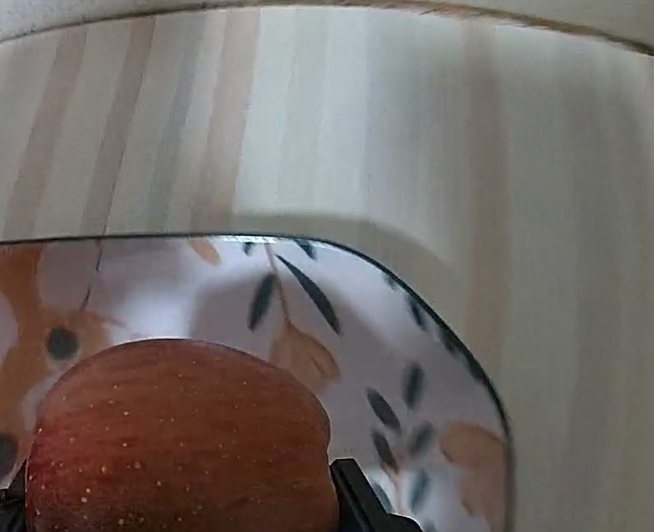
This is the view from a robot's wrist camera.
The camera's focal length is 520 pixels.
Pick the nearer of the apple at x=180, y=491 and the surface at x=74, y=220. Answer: apple at x=180, y=491
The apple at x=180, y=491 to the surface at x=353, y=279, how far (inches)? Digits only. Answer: 3.2
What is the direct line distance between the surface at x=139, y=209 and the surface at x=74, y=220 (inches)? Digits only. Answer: 1.1
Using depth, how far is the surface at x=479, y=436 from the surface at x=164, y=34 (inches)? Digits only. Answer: 7.5
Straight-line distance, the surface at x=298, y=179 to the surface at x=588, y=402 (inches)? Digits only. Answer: 4.8
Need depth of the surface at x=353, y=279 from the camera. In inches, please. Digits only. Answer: 5.5
